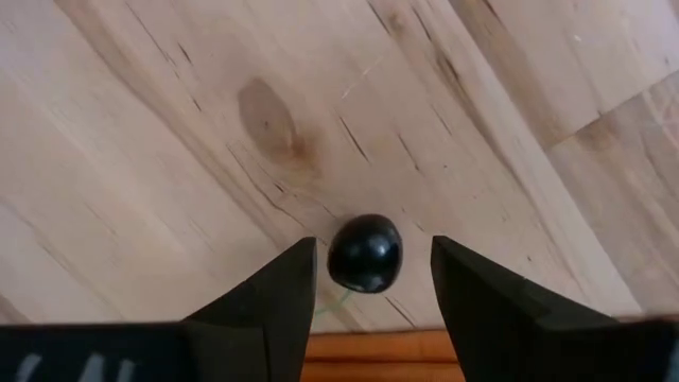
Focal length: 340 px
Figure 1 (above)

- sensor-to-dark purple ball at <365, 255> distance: 4.3in.
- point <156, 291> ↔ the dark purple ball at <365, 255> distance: 3.8in.
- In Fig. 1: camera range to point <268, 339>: 2.4in.
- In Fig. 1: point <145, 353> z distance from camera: 1.4in.
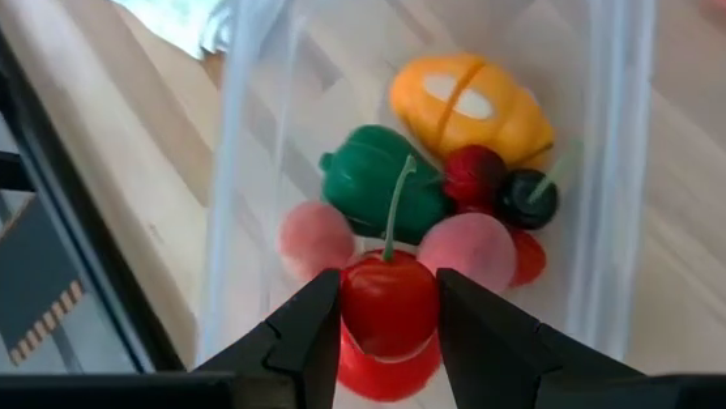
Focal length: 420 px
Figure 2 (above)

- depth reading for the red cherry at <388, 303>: 3.6in.
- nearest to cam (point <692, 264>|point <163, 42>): Point <692, 264>.
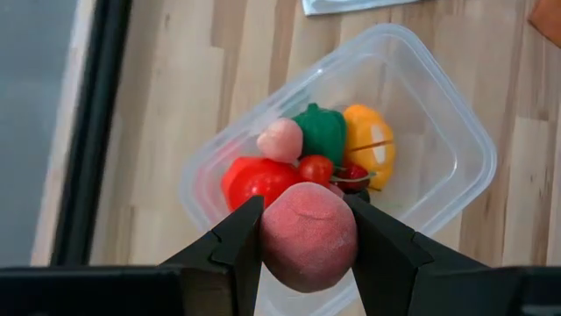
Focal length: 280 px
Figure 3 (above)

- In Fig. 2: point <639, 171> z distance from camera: 6.7in.
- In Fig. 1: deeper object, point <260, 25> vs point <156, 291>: Point <156, 291>.
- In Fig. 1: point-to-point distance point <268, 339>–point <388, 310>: 3.2in.
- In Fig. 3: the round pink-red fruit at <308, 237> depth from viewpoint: 3.2in.
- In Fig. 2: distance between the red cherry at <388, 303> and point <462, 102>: 3.9in.
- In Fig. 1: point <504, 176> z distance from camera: 4.4in.
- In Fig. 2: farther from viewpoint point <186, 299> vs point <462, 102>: Point <186, 299>.
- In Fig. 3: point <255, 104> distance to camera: 9.8in.
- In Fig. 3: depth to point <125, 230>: 9.3in.
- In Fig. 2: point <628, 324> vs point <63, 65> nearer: Point <628, 324>.
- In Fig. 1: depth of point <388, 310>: 5.2in.
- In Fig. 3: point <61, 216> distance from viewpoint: 8.9in.
